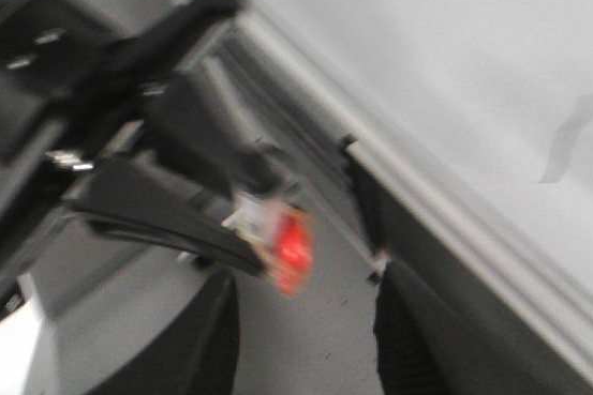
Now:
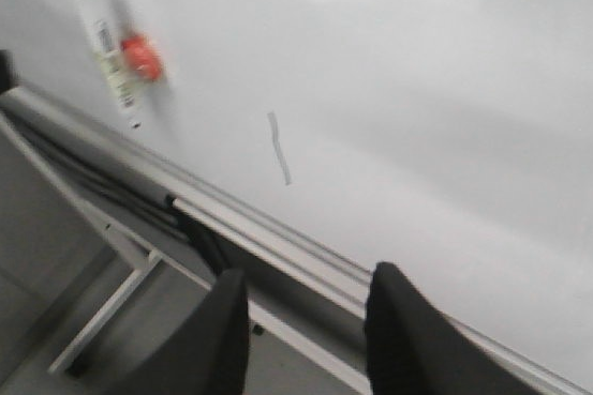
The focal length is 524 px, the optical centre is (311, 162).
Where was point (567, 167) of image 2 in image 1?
out of view
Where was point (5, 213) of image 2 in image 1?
hidden
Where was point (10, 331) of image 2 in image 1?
hidden
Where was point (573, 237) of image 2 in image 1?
out of view
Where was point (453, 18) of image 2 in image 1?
out of view
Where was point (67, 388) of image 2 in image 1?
[186, 276]
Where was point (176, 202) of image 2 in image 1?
[354, 146]
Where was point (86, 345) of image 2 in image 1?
hidden
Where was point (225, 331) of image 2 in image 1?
on the gripper
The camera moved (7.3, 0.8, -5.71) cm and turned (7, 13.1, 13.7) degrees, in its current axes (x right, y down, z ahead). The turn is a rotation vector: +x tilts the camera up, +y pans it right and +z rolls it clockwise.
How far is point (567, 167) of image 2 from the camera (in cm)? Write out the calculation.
Match in image 1: out of view, so can't triangulate
Estimated depth: about 18.6 cm
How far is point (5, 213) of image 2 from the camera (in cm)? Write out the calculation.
Match in image 1: hidden, so can't triangulate
Estimated depth: about 106.1 cm
